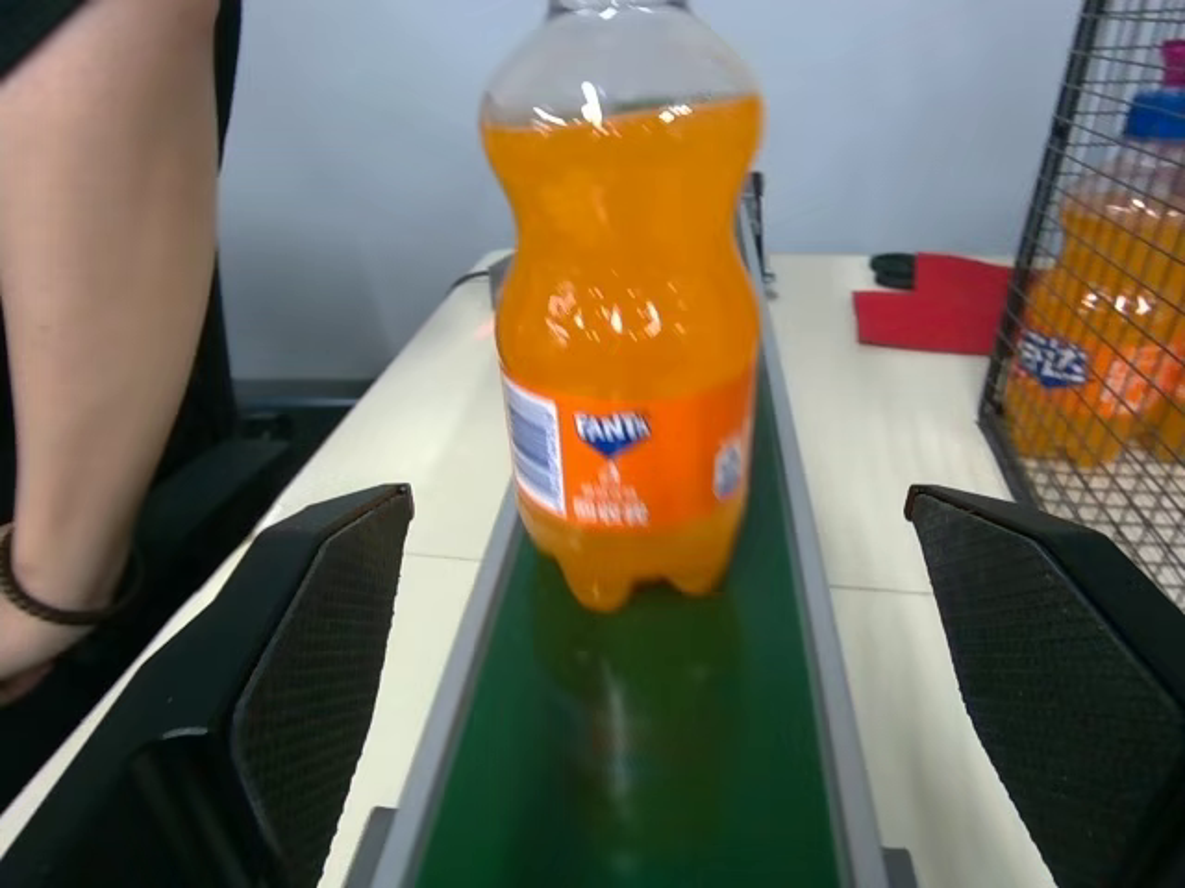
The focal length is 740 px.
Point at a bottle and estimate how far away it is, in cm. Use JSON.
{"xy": [623, 119], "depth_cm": 13.9}
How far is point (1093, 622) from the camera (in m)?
0.07
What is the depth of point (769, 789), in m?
0.15
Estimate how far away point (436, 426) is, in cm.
43.6
